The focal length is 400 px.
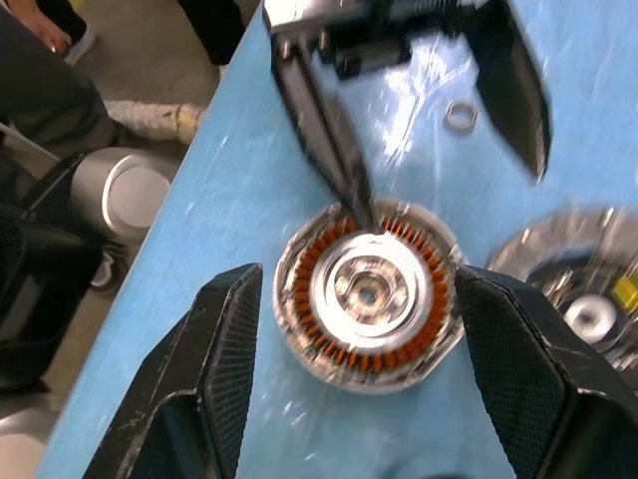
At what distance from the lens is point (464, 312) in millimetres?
101

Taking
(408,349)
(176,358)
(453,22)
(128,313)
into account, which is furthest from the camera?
(128,313)

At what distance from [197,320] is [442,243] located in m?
0.154

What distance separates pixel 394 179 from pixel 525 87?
0.102m

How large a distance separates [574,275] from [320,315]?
118 mm

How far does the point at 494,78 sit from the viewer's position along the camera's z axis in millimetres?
160

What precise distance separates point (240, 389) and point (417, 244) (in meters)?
0.143

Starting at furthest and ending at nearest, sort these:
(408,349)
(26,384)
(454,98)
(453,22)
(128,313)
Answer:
(26,384) > (454,98) > (128,313) > (408,349) > (453,22)

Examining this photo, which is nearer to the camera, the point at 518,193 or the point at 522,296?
the point at 522,296

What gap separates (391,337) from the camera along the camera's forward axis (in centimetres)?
19.0

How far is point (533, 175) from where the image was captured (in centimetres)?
15.6

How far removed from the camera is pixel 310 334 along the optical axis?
192mm

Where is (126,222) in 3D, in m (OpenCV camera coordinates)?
(-0.168, -0.017, 0.351)

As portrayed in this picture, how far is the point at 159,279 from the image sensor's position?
23.1cm

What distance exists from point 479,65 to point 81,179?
322 millimetres

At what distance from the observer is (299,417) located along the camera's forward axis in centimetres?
20.8

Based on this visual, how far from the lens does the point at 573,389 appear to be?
0.059 m

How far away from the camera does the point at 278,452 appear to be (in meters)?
0.204

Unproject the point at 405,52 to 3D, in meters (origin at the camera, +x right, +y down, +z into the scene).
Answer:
(0.036, -0.074, 0.153)

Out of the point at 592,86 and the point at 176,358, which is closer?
the point at 176,358

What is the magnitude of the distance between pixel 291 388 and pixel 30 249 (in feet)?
0.772

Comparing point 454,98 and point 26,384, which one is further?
point 26,384

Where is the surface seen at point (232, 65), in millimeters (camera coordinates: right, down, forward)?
(-56, -123, 273)
